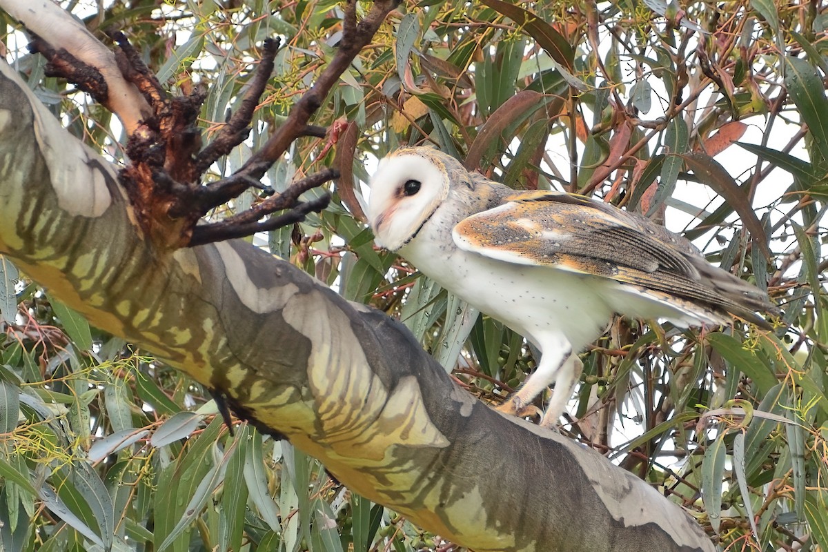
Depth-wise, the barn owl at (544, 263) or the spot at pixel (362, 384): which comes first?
I'd say the spot at pixel (362, 384).

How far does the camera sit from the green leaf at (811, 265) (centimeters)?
The depth is 133 centimeters.

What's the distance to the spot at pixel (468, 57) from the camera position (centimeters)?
Its depth is about 146 centimeters.

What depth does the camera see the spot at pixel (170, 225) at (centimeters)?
86 centimeters.

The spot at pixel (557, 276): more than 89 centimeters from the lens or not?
yes

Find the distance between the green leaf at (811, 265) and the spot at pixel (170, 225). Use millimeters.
Roughly 666 millimeters.

